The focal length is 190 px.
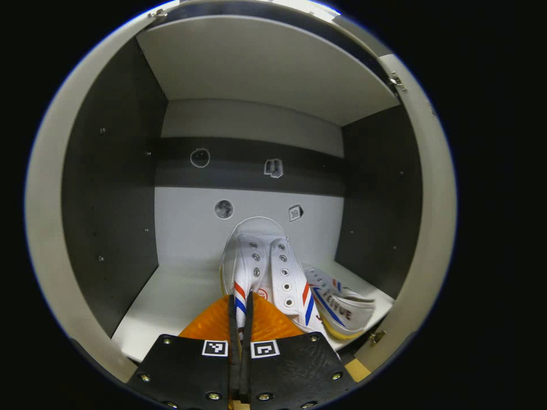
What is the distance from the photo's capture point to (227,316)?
0.287ft

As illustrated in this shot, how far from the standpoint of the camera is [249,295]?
0.11 metres

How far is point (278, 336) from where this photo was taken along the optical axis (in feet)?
0.24

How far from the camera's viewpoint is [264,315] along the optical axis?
0.09m

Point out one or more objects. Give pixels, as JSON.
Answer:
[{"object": "shoe cabinet", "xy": [115, 188]}]

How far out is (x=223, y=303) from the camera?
101mm

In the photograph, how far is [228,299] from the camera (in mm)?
105

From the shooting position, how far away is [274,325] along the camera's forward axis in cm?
8.3
